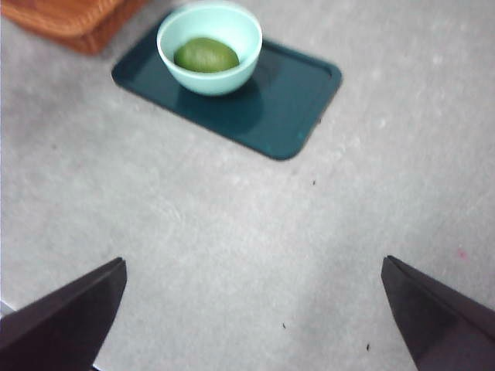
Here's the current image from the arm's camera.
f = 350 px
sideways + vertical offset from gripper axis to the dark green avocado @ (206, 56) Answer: left by 5.5 centimetres, up by 6.5 centimetres
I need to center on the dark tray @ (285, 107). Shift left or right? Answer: right
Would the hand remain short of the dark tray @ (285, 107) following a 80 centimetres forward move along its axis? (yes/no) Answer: no
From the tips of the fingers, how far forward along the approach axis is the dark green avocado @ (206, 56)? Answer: roughly 32.3 centimetres
